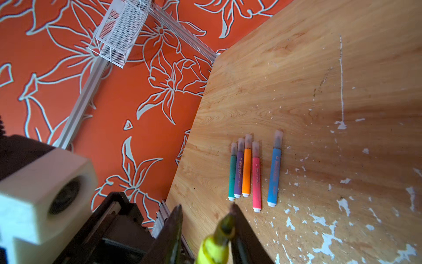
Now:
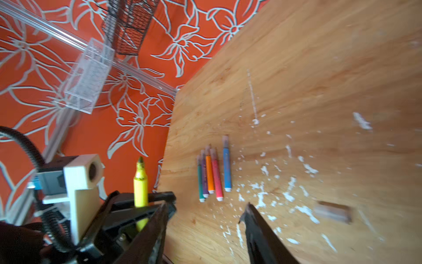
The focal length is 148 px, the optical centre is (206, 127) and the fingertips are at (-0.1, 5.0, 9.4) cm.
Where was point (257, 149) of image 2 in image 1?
[334, 168]
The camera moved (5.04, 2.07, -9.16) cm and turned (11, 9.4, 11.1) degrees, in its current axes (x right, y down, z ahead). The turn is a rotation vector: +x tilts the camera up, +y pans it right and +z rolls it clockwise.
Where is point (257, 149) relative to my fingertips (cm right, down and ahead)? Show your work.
In image 1: (334, 168)
Lens distortion: small
Without the rotation = (334, 168) rotated by (-11, -9.4, -11.1) degrees = (309, 171)
Parallax in x = 309 - 257 = 52 px
Pixels from centre = 309 - 206 = 103 px
Depth = (focal length * move right - pixels from centre * move ahead) / parallax = (148 * 5.04 - 103 * (-9.16)) / 52 = (745.92 - (-943.48)) / 52 = 1689.4 / 52 = 32.5 cm
Right of the camera: about 11.2 cm
Down from the camera: about 4.4 cm
Offset = (right, down, depth) - fingertips = (11.2, 4.4, 32.5) - (-0.1, 5.0, 9.4) = (11.3, -0.6, 23.1) cm
Between the fingers? no
